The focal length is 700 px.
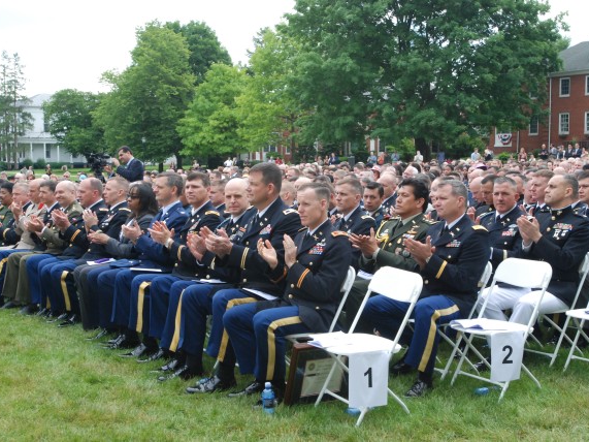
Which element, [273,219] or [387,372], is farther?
[273,219]

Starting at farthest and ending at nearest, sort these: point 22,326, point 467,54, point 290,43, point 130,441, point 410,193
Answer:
point 290,43 → point 467,54 → point 22,326 → point 410,193 → point 130,441

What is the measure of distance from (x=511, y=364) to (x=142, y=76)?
46609 mm

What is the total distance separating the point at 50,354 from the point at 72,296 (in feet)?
4.63

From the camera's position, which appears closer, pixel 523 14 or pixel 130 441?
pixel 130 441

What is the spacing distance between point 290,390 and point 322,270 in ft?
3.02

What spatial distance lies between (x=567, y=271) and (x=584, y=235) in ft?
1.10

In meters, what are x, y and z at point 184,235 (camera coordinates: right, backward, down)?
(-1.07, -6.82, 0.15)

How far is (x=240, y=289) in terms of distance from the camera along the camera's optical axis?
5.74 m

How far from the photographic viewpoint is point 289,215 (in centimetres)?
573

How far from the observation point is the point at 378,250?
19.5 feet

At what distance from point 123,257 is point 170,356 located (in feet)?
5.29

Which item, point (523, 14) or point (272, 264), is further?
point (523, 14)

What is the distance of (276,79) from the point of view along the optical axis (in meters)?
43.5

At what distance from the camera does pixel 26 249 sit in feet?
30.5

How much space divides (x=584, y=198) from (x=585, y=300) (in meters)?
1.26

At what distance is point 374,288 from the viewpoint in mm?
5509

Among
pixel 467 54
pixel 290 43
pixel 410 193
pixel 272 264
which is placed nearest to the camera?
pixel 272 264

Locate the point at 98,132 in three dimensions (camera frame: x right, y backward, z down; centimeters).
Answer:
(-2126, -7624, -957)

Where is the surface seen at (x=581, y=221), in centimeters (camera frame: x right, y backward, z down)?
(252, -616, 0)

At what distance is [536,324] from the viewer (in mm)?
7070

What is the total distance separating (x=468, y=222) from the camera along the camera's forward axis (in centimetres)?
579

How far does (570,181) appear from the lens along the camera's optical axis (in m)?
6.46
